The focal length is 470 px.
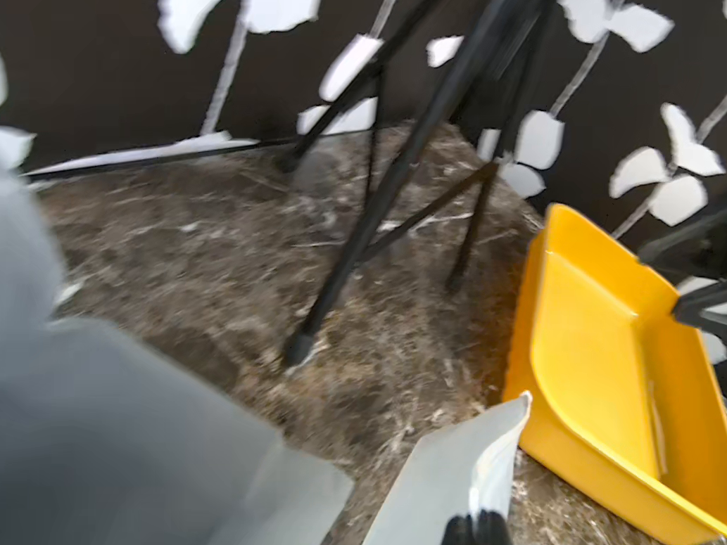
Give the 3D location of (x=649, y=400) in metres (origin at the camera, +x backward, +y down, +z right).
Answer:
(-0.520, 0.148, 0.350)

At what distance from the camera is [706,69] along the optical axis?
579mm

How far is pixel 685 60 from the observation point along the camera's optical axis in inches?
23.33

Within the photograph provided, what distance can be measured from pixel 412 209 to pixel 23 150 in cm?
34.2

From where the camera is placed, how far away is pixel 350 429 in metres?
0.352

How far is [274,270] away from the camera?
0.418 m

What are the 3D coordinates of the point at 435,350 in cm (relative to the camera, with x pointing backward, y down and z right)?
(-43.4, 6.7, 6.9)

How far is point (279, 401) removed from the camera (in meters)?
0.347

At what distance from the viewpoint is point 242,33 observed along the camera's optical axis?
0.439 meters

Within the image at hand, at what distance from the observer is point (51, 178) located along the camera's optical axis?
0.394m

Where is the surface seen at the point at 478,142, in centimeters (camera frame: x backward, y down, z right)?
(-84.5, -22.5, 21.4)

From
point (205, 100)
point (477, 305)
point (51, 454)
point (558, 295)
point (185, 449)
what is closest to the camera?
point (51, 454)

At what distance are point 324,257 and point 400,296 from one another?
78mm

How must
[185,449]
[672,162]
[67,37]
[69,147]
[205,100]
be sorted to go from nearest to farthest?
[185,449], [67,37], [69,147], [205,100], [672,162]

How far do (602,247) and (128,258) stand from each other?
54.0 centimetres

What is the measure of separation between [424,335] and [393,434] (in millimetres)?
104

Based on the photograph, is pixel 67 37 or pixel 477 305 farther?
pixel 477 305

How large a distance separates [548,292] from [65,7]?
514mm

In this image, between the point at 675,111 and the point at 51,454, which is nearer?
the point at 51,454

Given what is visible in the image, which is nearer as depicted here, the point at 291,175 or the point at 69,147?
the point at 69,147

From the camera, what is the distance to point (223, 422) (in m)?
0.284

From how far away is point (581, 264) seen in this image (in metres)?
0.627

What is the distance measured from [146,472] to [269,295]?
0.173 m
